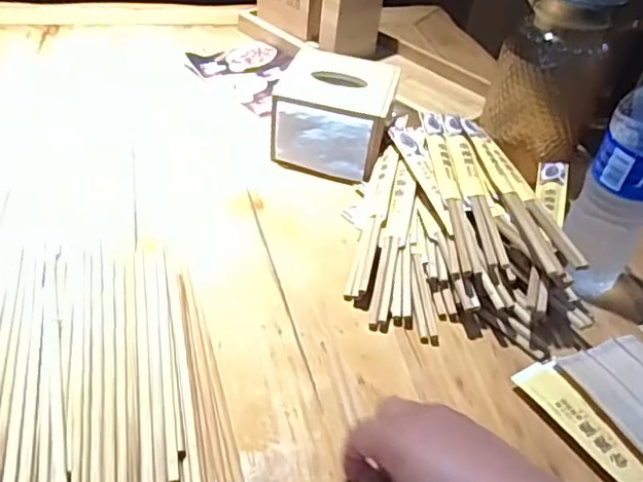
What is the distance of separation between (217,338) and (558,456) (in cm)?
26.9

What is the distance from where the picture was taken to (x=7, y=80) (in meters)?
0.78

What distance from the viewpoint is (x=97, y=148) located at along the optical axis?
26.40 inches

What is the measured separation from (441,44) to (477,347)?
2.160ft

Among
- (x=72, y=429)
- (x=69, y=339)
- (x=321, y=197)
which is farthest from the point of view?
(x=321, y=197)

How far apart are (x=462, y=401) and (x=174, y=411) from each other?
0.21 metres

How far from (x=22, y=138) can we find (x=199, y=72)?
0.835 ft

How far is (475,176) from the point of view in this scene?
0.58 meters

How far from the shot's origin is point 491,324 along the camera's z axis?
51.5 centimetres

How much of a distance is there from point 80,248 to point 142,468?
22.4 centimetres

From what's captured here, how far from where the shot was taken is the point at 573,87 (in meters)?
0.71

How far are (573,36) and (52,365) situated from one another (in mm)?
560

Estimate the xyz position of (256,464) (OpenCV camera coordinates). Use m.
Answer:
(-0.043, 0.150, 0.402)

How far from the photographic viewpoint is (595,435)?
429mm

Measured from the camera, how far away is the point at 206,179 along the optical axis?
0.64m

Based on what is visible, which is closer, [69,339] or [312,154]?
[69,339]

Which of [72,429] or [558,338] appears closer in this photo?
[72,429]

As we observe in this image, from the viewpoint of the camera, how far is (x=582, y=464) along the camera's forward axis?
423mm

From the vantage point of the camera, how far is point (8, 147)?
2.153 feet

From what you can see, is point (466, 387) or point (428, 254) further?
point (428, 254)

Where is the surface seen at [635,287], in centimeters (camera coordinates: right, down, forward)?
(30.4, 4.5, 57.8)

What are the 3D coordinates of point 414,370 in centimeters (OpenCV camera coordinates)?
(7.4, 10.3, 47.7)

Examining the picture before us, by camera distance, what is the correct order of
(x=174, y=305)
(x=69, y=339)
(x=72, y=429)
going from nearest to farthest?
(x=72, y=429) < (x=69, y=339) < (x=174, y=305)
